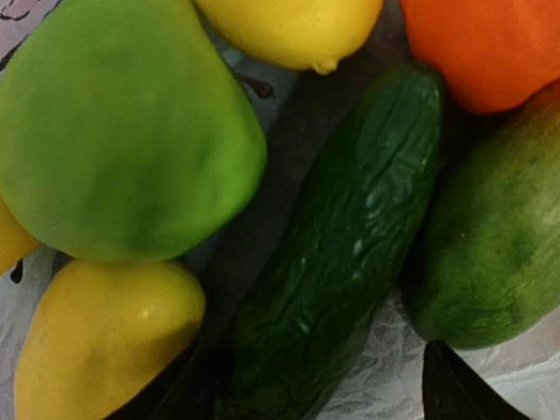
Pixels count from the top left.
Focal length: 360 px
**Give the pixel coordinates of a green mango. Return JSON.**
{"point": [543, 216]}

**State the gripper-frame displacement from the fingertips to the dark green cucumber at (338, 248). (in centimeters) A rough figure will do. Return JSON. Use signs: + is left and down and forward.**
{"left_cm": 0, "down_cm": -4, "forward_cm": 0}

